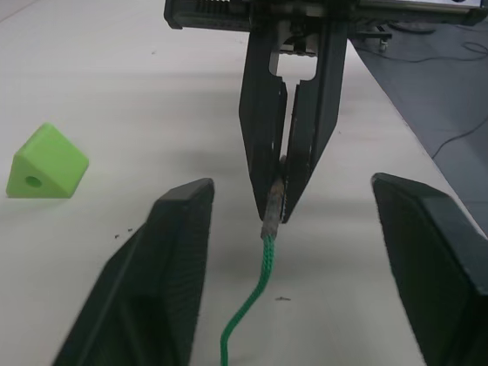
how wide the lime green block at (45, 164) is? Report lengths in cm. About 3.3 cm, judging by the image.
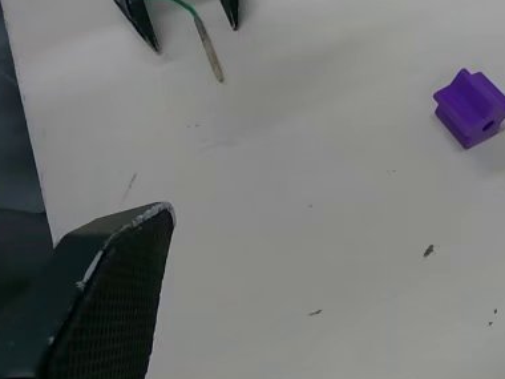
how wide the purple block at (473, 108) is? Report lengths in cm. About 3.2 cm, judging by the image.
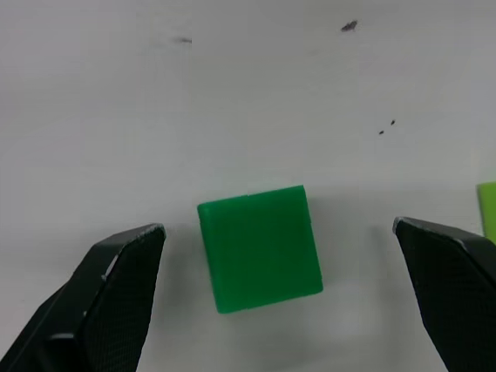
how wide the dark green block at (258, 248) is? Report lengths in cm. About 2.9 cm, judging by the image.
